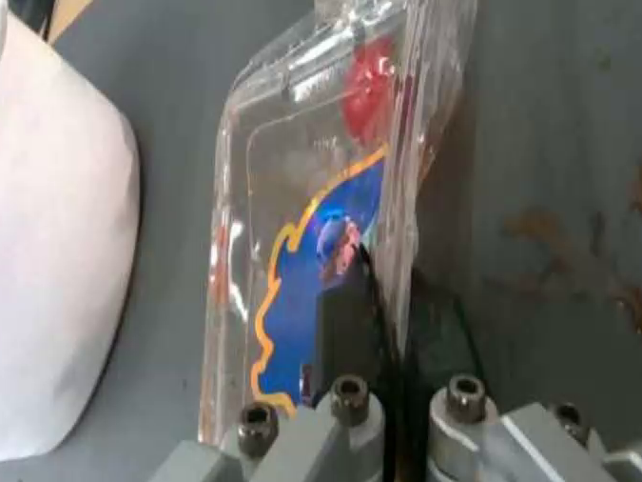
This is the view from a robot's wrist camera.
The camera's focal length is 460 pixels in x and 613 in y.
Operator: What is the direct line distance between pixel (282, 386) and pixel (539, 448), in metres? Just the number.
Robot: 0.092
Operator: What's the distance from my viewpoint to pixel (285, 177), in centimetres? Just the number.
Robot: 16.9
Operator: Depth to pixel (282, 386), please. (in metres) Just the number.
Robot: 0.148
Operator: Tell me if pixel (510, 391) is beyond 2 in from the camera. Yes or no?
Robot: Yes.
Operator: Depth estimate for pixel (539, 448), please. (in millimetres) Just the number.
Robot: 70
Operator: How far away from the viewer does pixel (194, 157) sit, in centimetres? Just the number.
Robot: 25.4
